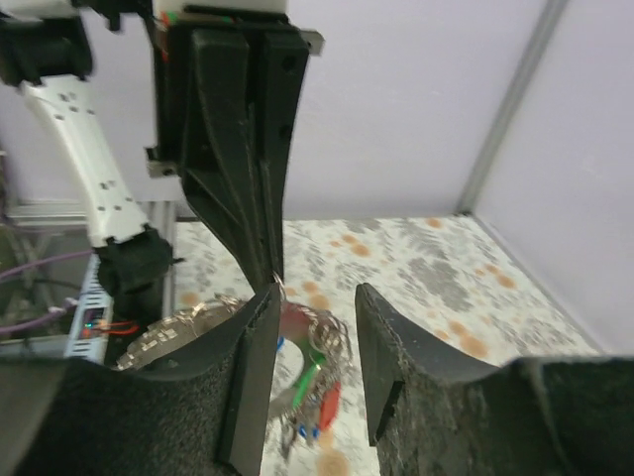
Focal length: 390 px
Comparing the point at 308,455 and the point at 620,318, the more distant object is the point at 620,318.
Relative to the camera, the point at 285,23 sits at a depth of 18 centimeters.
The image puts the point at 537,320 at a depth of 71 centimeters.
